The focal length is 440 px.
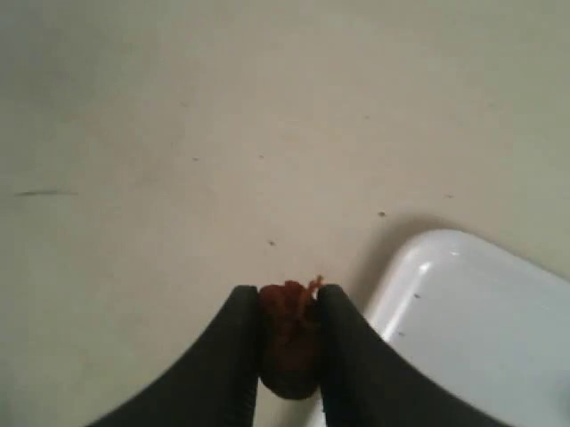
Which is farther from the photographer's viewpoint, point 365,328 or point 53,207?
point 53,207

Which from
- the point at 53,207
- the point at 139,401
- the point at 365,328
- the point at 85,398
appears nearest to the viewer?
the point at 139,401

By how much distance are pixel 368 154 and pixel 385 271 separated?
0.078 meters

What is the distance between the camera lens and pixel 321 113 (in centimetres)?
30.6

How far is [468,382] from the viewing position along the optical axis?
0.231 metres

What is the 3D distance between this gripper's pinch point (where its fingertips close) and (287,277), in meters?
0.161

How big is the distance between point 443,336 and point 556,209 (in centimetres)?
9.3

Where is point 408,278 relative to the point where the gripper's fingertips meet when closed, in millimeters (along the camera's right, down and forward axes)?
(69, 14, 130)

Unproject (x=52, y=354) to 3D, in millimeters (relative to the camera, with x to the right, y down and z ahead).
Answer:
(-167, 115, 320)

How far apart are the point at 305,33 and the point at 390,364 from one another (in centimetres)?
29.2

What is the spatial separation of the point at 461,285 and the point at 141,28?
1.066ft

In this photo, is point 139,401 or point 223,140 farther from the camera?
point 223,140

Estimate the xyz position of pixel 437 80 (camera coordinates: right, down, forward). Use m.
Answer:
(0.099, -0.074, 0.285)

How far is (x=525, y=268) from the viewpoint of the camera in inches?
9.18

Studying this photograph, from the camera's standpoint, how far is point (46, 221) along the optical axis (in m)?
0.357

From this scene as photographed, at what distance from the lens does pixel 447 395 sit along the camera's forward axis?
69mm

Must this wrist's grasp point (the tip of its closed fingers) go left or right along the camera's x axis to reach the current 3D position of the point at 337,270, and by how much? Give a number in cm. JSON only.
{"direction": "right", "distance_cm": 3.2}

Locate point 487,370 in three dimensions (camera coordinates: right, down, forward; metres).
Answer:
(0.106, 0.091, 0.230)

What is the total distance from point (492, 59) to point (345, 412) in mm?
264

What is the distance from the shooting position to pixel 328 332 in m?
0.096

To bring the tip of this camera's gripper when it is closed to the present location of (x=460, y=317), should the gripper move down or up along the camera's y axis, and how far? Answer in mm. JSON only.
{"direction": "down", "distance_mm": 32}

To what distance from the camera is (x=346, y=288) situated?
26.6cm

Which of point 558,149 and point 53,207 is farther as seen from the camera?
point 53,207

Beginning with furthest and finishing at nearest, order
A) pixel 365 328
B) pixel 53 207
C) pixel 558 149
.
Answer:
pixel 53 207, pixel 558 149, pixel 365 328

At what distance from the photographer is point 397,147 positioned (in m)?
0.281

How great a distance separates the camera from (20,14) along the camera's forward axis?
43.8 cm

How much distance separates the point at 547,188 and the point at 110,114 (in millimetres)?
320
